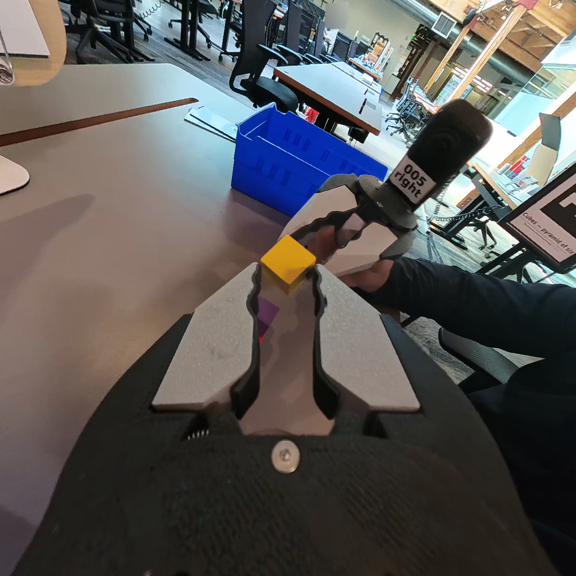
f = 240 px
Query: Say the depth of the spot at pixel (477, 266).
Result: 279.1 centimeters
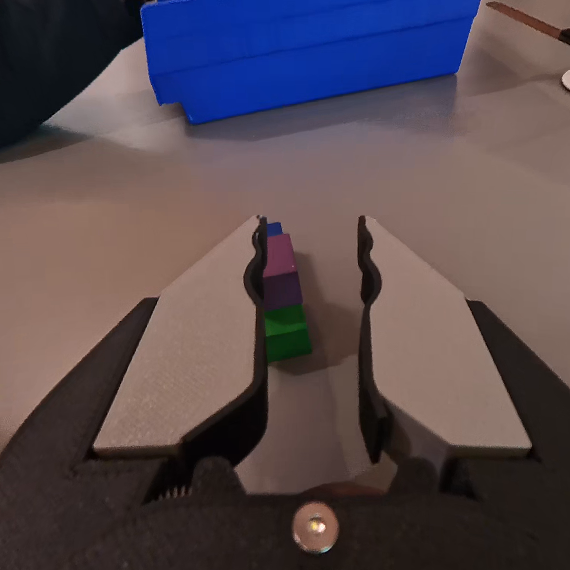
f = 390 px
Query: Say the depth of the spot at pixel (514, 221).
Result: 23.7 centimeters
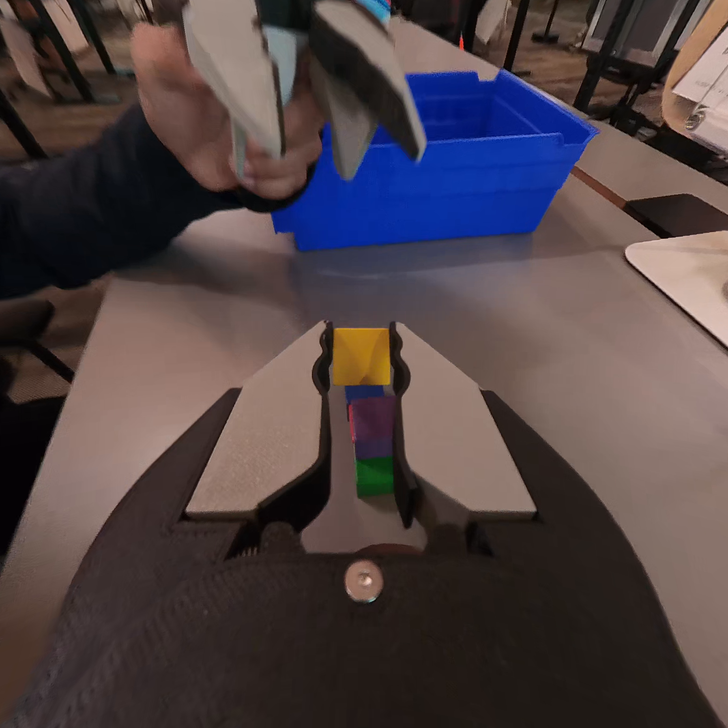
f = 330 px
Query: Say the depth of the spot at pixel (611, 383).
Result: 24.8 centimeters
